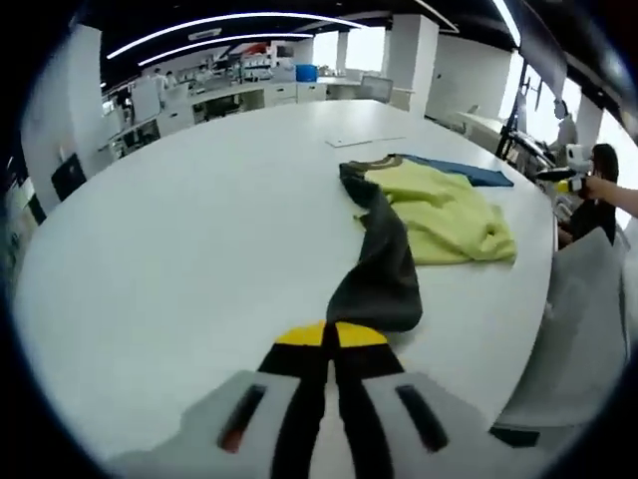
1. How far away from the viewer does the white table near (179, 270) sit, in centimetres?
23.3 centimetres.
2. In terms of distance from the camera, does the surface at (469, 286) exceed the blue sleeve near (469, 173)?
No.
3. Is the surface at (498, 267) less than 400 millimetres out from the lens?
Yes.
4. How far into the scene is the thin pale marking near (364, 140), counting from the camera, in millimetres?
It's roughly 550 millimetres from the lens.
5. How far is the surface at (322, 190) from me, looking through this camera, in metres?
I'd estimate 0.360 metres.
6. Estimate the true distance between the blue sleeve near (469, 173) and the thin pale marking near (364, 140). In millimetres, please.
Best guess: 310 millimetres.
